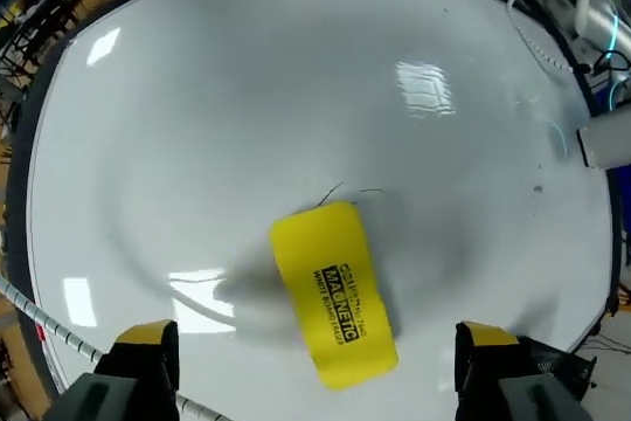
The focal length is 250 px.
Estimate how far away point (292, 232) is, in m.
0.130
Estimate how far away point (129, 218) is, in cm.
14.5
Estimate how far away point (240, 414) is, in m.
0.142
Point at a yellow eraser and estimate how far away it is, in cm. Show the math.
Location: (323, 255)
Edges: (294, 309), (375, 282)
Span in pixels = √((375 - 294)² + (309 - 282)²) = 85 px
Real span ≈ 4.6 cm
Depth = focal length × real span / span in pixels = 250 × 4.6 / 85 = 13.5 cm
